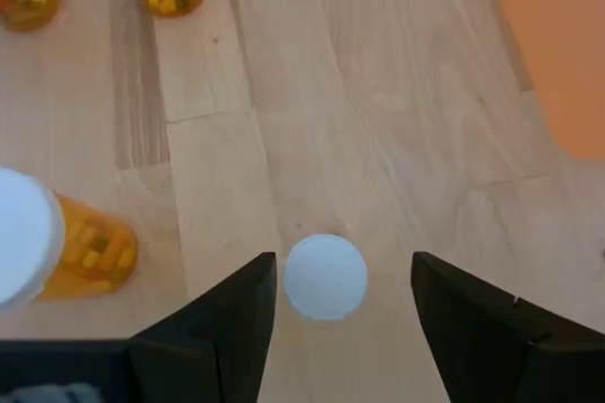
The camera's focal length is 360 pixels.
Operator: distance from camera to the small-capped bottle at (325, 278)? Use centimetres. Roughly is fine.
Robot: Its depth is about 11cm.
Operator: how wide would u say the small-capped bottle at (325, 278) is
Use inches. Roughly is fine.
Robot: My estimate is 1in.
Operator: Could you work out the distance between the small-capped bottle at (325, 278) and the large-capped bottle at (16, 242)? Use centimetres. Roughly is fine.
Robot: Around 9cm, point to point.
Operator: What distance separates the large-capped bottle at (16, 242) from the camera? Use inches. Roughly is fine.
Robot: The depth is 4in.
